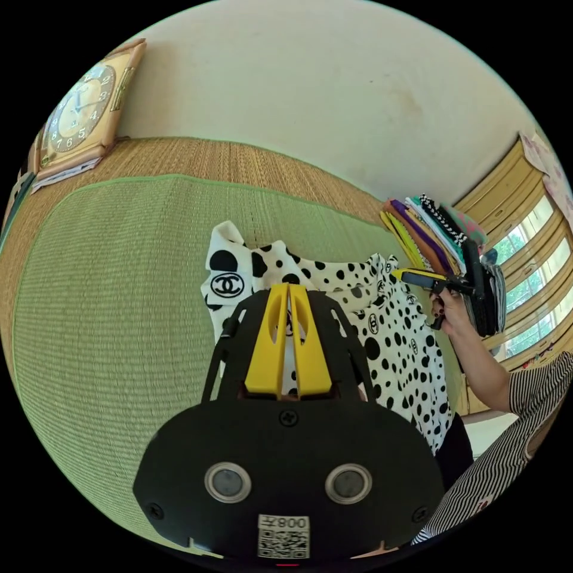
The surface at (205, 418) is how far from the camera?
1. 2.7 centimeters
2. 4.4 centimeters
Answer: 2
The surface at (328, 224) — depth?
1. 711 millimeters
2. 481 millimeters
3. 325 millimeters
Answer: 3
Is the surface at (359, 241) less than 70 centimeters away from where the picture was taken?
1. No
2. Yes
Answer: 2
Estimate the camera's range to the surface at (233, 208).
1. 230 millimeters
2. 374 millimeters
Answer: 1
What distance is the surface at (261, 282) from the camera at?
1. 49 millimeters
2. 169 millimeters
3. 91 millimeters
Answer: 2
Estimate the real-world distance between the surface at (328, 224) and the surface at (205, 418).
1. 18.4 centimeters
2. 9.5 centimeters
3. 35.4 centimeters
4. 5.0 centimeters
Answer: 3
